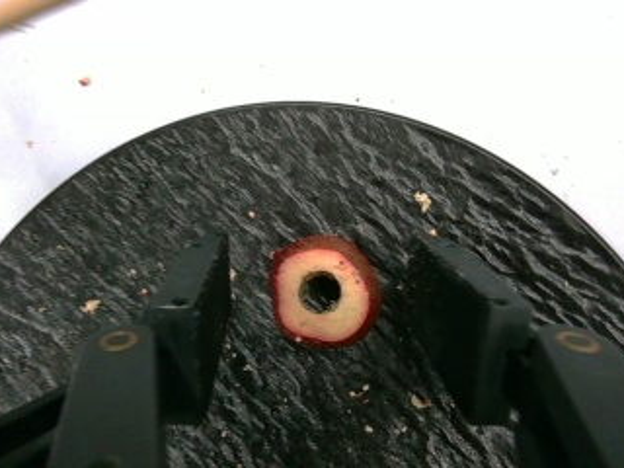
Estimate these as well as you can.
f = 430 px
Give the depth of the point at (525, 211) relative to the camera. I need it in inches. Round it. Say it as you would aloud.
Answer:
Five inches
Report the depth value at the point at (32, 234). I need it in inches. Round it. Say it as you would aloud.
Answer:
Five inches
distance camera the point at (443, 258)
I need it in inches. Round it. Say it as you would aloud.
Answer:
Three inches
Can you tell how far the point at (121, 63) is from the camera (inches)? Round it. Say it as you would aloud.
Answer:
Six inches
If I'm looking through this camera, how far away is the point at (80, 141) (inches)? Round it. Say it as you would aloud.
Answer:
Six inches
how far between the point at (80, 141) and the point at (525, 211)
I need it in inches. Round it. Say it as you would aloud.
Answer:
Six inches
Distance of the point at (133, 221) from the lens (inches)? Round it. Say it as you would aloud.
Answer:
Five inches
